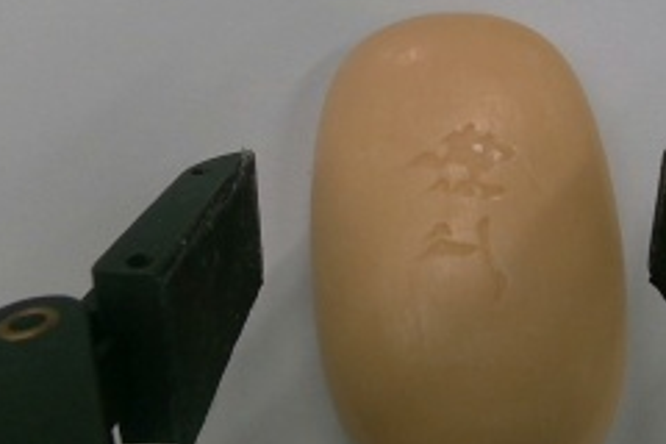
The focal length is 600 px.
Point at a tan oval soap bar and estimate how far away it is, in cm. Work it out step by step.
Position in the image: (470, 259)
Edge pixels: (313, 260), (618, 241)
Apparent size = √((618 - 313)² + (260 - 241)²) = 306 px
Actual size ≈ 5.7 cm
Distance from the camera = focal length · actual size / apparent size = 600 · 5.7 / 306 = 11.2 cm
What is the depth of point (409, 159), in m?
0.113
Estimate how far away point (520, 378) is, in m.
0.101
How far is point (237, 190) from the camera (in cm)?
8.7
